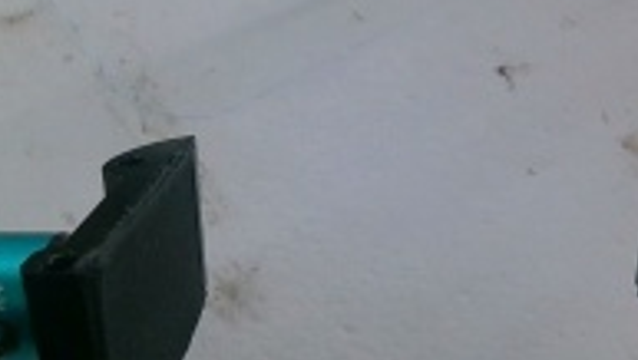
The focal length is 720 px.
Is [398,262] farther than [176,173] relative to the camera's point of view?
Yes

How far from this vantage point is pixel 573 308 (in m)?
0.203

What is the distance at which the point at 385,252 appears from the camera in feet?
0.698

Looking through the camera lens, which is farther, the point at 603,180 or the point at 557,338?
the point at 603,180

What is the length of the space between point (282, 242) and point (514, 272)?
2.72 inches

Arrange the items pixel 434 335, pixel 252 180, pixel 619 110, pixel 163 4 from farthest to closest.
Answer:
pixel 163 4 > pixel 619 110 > pixel 252 180 > pixel 434 335

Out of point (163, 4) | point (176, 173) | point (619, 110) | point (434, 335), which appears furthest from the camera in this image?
point (163, 4)

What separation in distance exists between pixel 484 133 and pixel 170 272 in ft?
0.544

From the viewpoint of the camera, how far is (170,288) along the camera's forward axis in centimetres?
9.4

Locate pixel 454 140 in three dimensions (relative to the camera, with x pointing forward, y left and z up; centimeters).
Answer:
(23.8, -4.6, 1.3)

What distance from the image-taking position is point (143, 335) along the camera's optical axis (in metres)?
0.085

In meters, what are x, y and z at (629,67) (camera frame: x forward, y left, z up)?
(0.260, -0.116, 0.042)

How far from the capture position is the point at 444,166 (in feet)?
0.759

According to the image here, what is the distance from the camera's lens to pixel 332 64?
0.256 metres

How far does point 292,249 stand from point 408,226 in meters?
0.036

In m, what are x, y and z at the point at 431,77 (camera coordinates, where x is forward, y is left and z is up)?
(0.254, -0.040, 0.036)

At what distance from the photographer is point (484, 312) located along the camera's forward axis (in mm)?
202

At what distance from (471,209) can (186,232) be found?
0.138 metres

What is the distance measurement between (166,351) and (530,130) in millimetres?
179

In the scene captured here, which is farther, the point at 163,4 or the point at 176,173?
the point at 163,4

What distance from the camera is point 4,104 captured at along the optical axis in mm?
242

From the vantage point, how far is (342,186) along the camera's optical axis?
8.89 inches

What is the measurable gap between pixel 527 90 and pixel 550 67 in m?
0.016
